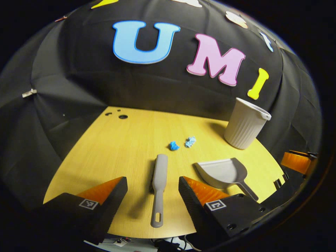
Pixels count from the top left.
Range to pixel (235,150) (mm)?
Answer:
478
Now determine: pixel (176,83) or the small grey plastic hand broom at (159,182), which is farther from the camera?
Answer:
pixel (176,83)
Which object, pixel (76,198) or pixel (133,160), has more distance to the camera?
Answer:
pixel (133,160)
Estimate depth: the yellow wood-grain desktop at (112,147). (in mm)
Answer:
355
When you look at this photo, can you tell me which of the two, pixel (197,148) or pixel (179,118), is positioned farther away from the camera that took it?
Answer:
pixel (179,118)
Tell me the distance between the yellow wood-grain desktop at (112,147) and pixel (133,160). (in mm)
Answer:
101
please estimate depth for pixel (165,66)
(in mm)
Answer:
490
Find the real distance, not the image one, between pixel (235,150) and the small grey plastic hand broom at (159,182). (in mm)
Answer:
444
